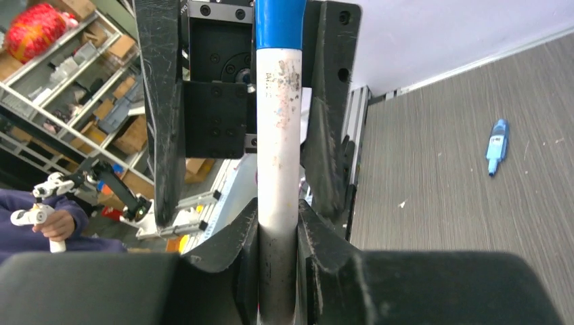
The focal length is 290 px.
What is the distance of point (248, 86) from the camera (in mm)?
186

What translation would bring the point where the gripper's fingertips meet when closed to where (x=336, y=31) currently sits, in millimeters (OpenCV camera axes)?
(32, -93, 12)

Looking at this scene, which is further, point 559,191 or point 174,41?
point 559,191

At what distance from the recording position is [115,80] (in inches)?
143.10

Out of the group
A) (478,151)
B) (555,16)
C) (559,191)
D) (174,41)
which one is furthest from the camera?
(555,16)

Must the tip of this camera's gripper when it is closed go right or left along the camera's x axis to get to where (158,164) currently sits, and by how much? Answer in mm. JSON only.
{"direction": "left", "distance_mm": 51}

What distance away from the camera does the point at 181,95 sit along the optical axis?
0.470ft

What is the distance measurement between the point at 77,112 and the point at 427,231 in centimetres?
390.4

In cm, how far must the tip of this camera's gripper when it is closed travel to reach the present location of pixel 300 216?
3.7

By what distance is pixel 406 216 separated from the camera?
521mm

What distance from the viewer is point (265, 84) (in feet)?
0.31

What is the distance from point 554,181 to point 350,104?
1.683ft

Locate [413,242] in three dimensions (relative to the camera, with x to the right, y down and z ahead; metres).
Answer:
(0.215, 0.127, 0.484)

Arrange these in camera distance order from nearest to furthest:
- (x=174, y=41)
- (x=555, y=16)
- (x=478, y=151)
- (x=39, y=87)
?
1. (x=174, y=41)
2. (x=478, y=151)
3. (x=555, y=16)
4. (x=39, y=87)

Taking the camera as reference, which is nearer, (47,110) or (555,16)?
(555,16)

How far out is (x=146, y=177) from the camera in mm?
3641

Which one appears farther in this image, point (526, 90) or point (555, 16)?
point (555, 16)

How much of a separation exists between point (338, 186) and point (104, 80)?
4292 millimetres

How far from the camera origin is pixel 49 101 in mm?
3133

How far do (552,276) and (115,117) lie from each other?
12.684 feet

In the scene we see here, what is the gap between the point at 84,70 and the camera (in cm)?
347.1

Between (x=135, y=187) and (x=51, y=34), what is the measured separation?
1.89m

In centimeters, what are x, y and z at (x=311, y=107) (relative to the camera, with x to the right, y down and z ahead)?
(1.6, -3.3, 16.6)

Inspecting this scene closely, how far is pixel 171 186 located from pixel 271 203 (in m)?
0.05

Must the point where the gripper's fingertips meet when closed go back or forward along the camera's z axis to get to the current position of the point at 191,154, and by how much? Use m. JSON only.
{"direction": "forward", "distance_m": 0.043}

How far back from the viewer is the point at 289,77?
9.4cm

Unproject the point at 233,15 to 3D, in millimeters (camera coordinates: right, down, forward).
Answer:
(-30, -88, 171)
